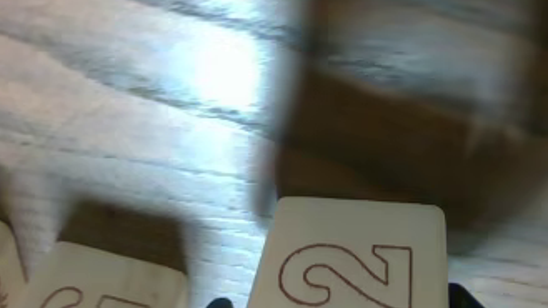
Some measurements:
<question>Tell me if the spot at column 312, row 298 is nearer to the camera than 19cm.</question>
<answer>Yes</answer>
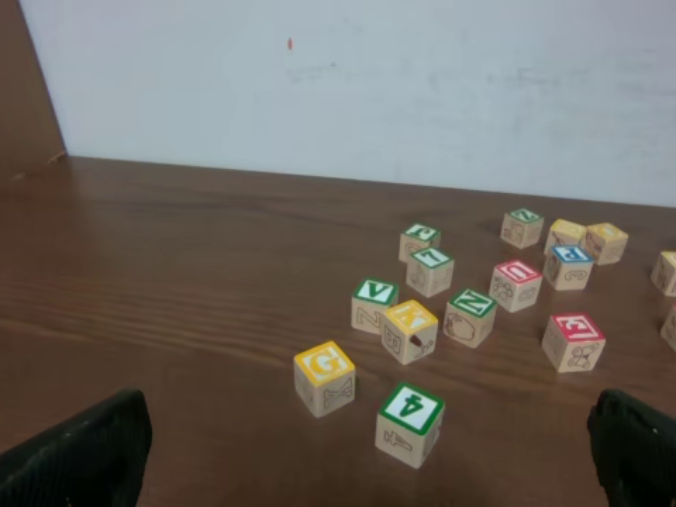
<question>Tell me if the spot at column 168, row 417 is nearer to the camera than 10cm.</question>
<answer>No</answer>
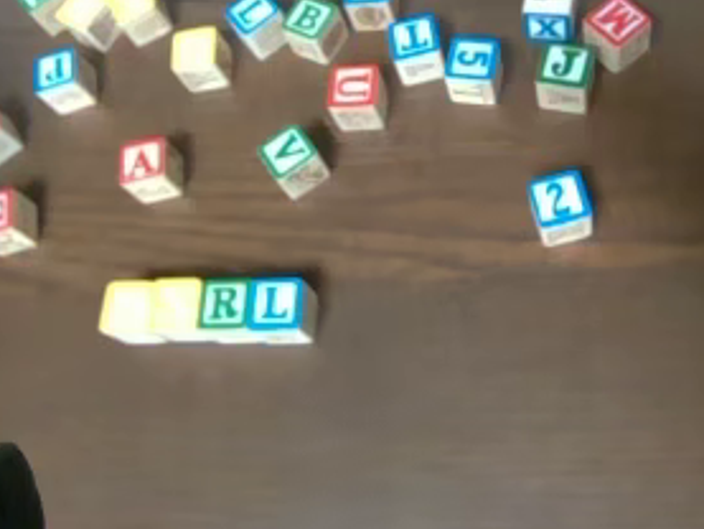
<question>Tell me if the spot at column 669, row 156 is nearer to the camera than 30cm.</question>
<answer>No</answer>
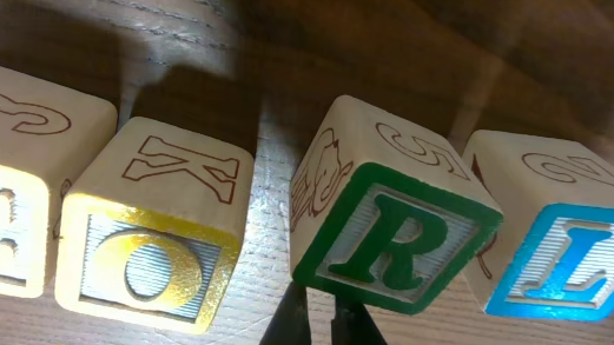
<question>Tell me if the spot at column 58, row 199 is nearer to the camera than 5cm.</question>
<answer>No</answer>
